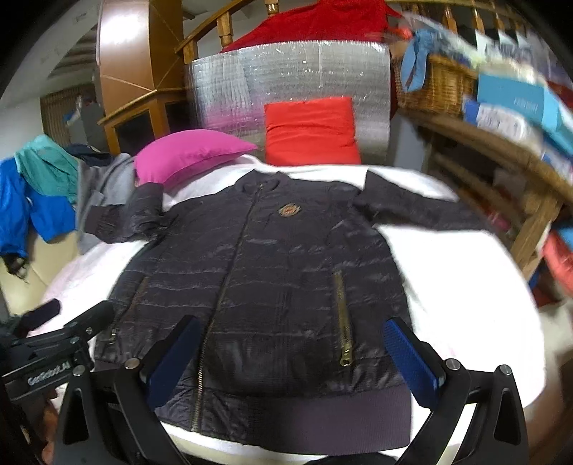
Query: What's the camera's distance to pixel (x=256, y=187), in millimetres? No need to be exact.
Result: Close to 570 mm.
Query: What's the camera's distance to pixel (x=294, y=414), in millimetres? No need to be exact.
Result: Close to 163 mm.
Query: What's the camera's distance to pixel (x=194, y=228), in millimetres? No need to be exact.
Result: Close to 442 mm.
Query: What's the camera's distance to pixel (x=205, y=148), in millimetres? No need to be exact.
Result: Close to 557 mm.
